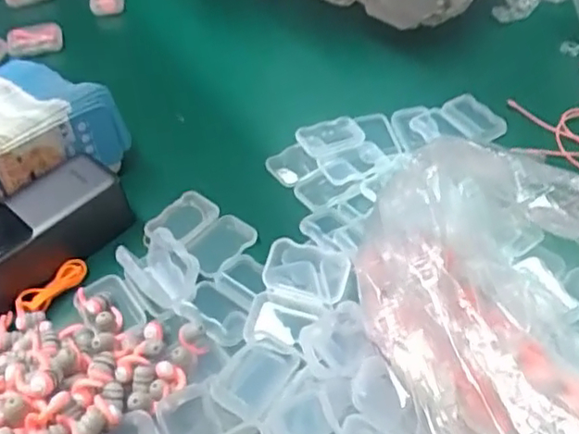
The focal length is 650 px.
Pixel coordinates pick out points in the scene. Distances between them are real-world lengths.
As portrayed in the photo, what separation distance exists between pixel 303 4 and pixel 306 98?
0.149 meters

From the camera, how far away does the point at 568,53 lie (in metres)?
0.630

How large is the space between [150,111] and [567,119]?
1.926 feet

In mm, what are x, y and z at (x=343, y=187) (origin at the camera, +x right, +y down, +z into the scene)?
(43, -24, 519)

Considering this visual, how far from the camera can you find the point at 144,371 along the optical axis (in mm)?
400

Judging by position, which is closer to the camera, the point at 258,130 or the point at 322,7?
the point at 322,7

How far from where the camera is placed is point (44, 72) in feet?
1.915

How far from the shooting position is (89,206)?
1.601ft

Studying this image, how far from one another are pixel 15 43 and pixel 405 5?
0.415m

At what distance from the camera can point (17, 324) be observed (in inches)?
18.24

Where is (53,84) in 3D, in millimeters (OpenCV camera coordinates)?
(-199, -112, 554)

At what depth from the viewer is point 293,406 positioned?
1.237ft

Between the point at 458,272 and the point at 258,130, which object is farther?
the point at 258,130

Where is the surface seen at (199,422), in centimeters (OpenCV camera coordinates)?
(-5.7, 13.1, 41.5)

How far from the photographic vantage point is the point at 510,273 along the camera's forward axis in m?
0.400

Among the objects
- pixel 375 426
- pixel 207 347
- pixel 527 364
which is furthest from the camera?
pixel 207 347

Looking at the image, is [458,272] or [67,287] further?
[67,287]

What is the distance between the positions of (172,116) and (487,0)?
0.454m

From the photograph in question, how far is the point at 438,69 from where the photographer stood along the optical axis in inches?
28.70

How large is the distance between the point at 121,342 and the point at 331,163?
221mm

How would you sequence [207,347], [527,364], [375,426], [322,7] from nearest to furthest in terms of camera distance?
[527,364]
[375,426]
[207,347]
[322,7]

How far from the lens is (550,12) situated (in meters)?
0.668
